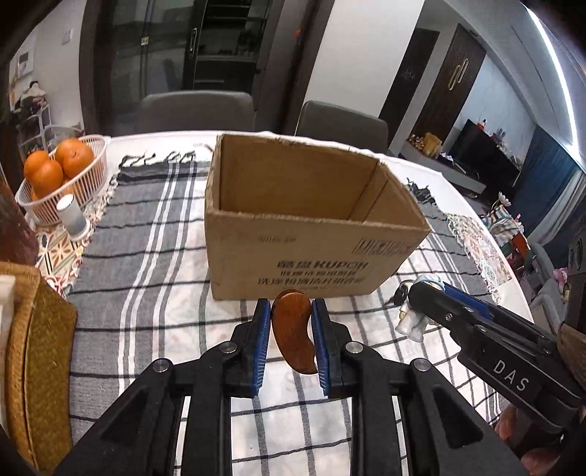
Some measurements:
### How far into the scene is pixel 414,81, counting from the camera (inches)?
79.7

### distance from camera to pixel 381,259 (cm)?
23.8

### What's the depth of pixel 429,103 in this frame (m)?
1.925

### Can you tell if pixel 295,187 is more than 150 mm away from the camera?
yes

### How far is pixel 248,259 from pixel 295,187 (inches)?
6.3

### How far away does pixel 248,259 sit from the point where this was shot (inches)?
8.0

